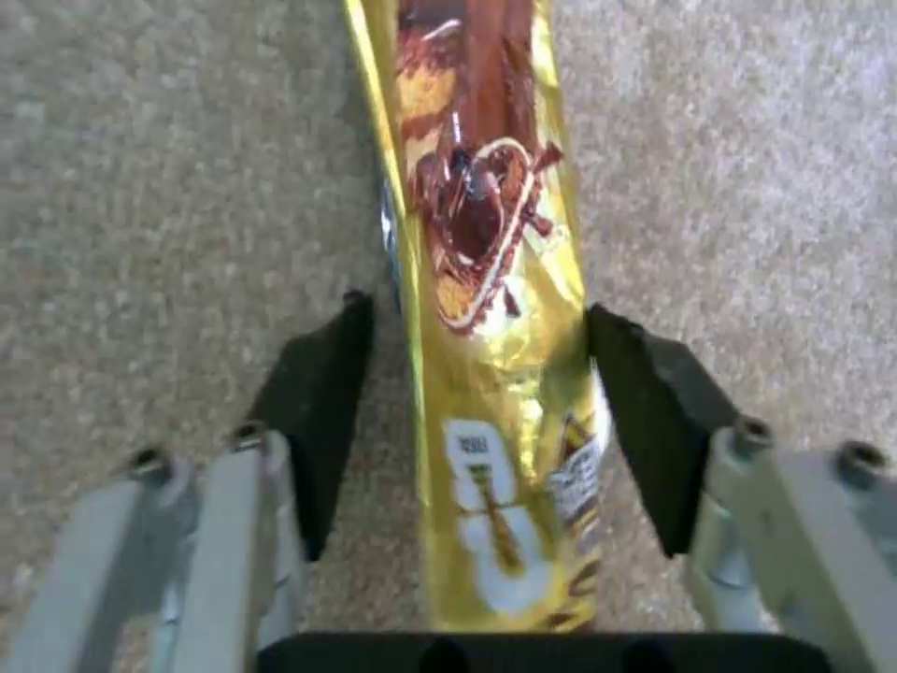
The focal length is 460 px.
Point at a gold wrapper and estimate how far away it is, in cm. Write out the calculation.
Position in the image: (459, 73)
Edge pixels: (407, 322), (584, 297)
Span in the image = √((584 − 407)² + (322 − 297)²) = 179 px
True span ≈ 5.0 cm
Depth = focal length × true span / span in the image = 460 × 5.0 / 179 = 12.8 cm
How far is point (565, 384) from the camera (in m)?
0.123
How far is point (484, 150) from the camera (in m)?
0.119
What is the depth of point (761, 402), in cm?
16.9
